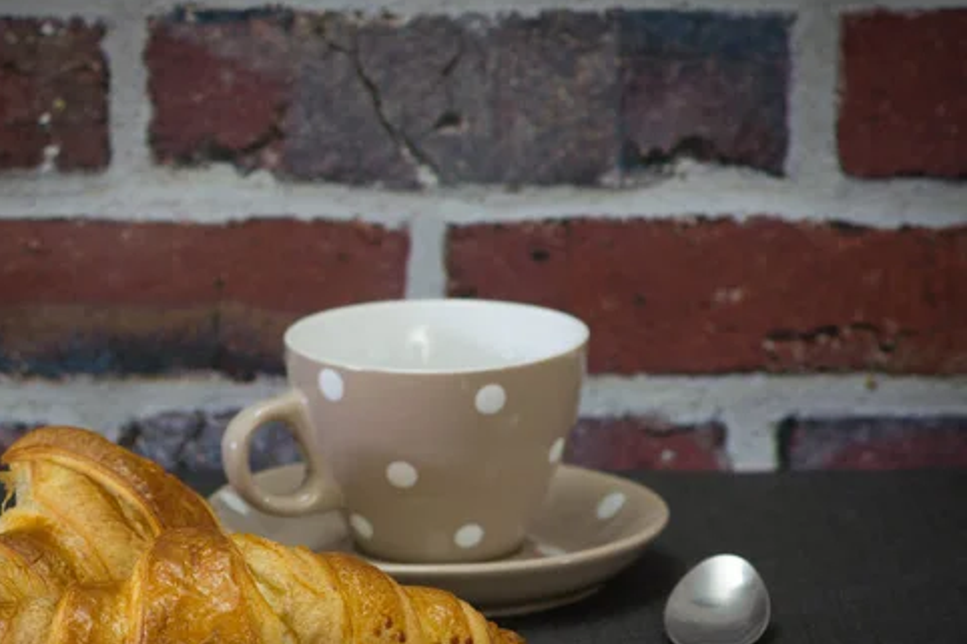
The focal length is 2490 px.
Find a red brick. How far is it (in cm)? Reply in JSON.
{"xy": [73, 291], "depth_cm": 93.1}
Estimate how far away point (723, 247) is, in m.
0.924
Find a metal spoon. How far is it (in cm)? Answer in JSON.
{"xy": [709, 632], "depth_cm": 70.1}
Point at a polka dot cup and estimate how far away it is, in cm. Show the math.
Pixel: (424, 424)
Edges: (223, 460), (580, 388)
Size in the image = sqrt((580 - 223)**2 + (460 - 388)**2) = 364 px
Real size ~ 10.9 cm
Depth = focal length * real size / size in the image = 2490 * 10.9 / 364 = 74.6 cm
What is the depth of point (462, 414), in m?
0.724
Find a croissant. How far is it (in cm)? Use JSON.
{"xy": [169, 608], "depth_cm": 62.0}
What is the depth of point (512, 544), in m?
0.767
